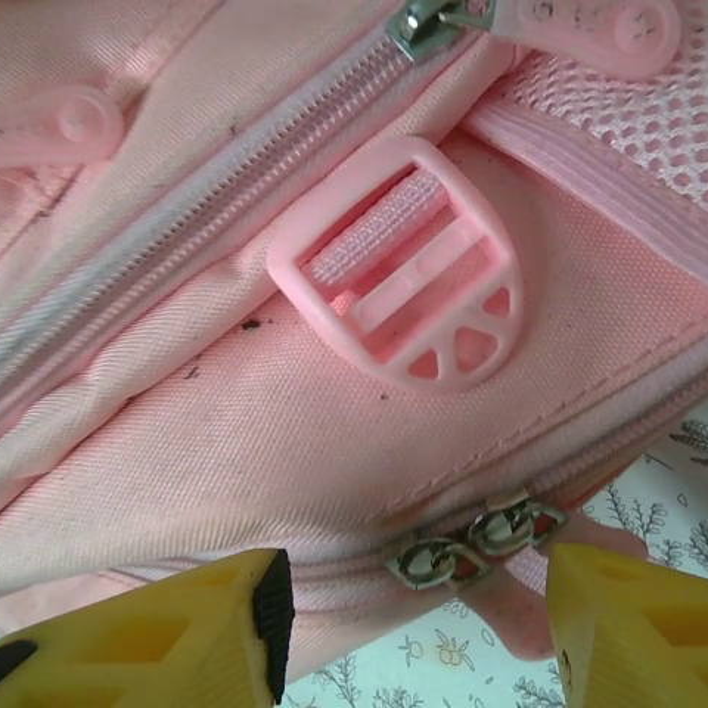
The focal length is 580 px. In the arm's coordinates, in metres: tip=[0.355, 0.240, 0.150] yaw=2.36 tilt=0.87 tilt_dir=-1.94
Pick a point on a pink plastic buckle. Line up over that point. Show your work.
Pink plastic buckle: at (413, 288)
Spot straight below the gripper: (453, 570)
Error right in the picture ≈ 0.009 m, ignoring height (the point only appears left of the landing spot because of the viewpoint)
Error up in the picture ≈ 0.042 m
Picture right, in the arm's axes = (cos(yaw), sin(yaw)) = (cos(2.36), sin(2.36)) = (-0.710, 0.704)
Picture up, in the arm's axes = (-sin(yaw), cos(yaw)) = (-0.704, -0.710)
Move = error right × picture right + error up × picture up = 0.009 × (-0.710, 0.704) + 0.042 × (-0.704, -0.710) = (-0.036, -0.023) m
Goal = tip + move = (0.355, 0.240) + (-0.036, -0.023) = (0.319, 0.217) m
Length of the move = √((-0.036)² + (-0.023)²) = 0.043 m
Already lined up (within 0.02 m)? 0.043 ≥ 0.02, so no
